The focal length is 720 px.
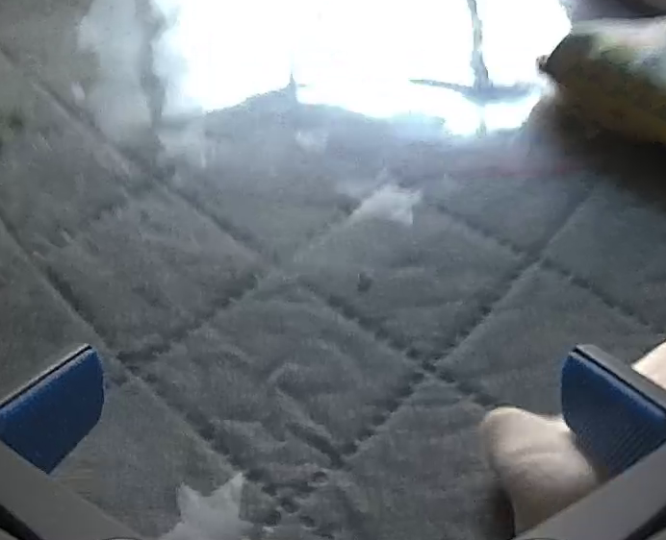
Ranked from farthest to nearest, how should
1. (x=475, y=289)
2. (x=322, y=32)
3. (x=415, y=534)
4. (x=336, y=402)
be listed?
(x=322, y=32) → (x=475, y=289) → (x=336, y=402) → (x=415, y=534)

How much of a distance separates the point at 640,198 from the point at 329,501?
0.467ft

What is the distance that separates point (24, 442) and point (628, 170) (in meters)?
0.205

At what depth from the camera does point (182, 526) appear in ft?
0.447

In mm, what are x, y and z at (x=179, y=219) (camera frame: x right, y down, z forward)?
(-45, -14, 206)

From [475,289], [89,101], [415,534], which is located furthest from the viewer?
[89,101]

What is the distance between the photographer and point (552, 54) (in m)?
0.254

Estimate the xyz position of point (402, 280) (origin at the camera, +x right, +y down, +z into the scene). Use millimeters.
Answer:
(18, 3, 189)

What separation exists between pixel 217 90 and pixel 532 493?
19.4cm

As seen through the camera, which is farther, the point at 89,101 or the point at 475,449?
the point at 89,101

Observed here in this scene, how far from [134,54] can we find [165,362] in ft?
0.548

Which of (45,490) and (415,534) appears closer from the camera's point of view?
(45,490)

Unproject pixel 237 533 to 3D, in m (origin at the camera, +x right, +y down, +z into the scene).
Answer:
(-0.019, 0.053, 0.136)

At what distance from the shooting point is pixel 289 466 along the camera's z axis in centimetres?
14.8

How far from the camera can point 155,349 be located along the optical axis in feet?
0.558

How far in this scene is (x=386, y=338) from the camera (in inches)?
6.86

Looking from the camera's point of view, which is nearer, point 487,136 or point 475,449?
point 475,449

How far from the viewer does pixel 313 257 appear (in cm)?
19.5

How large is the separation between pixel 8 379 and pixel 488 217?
0.141 m

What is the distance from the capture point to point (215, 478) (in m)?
0.145

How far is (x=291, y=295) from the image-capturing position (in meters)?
0.185

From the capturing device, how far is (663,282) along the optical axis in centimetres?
18.7

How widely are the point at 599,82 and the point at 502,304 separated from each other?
114mm
